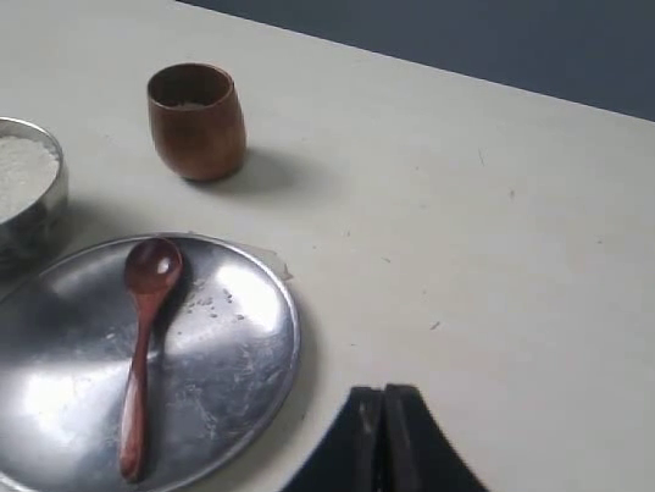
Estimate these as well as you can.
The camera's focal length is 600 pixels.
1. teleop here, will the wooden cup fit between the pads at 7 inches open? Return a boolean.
true
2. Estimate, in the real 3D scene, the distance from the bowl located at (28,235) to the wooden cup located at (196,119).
approx. 5.5 inches
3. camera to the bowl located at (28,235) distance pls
approx. 15.8 inches
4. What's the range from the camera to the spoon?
approx. 16.9 inches
